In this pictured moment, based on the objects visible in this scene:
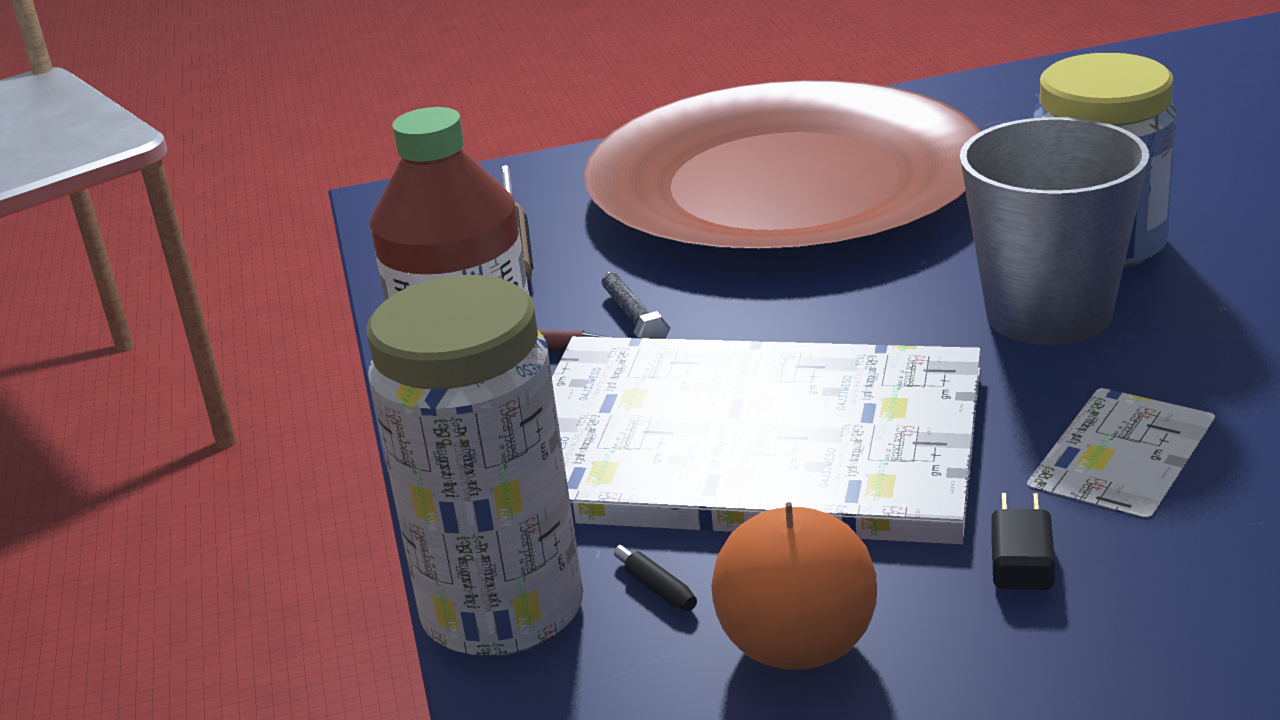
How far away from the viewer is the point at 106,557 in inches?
84.16

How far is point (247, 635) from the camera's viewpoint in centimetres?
197.3

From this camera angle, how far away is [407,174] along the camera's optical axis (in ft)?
2.432

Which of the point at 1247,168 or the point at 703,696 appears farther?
the point at 1247,168

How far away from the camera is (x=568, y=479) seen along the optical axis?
72.9cm

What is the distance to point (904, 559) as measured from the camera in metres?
0.677

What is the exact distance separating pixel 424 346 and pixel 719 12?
10.519 feet

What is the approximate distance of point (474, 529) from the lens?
612 millimetres

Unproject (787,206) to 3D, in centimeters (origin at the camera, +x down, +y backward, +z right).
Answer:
(-8.8, -95.8, 8.4)

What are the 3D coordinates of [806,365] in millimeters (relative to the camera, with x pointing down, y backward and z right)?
(3, -791, 79)

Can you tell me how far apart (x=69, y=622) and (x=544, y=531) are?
1569 millimetres

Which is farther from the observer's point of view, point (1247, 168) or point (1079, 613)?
point (1247, 168)

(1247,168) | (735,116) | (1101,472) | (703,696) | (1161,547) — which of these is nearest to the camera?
(703,696)

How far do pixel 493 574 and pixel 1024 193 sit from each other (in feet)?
1.008

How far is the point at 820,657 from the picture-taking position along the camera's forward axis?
60.4 centimetres

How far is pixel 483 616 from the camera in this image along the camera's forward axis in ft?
2.076

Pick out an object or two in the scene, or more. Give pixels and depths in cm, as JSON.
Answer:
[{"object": "plug", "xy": [656, 579], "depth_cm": 66.7}, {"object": "bolt", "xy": [635, 309], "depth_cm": 85.5}]

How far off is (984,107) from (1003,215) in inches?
12.12
